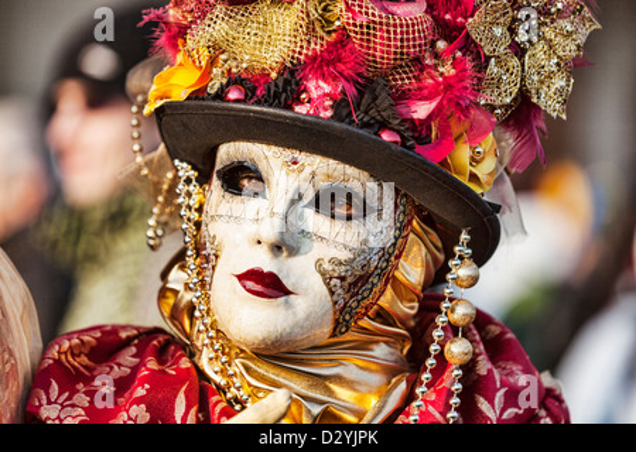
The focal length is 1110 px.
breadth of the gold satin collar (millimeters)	210
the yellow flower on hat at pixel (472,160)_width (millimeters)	69
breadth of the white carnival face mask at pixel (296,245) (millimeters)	178
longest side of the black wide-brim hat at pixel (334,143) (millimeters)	327
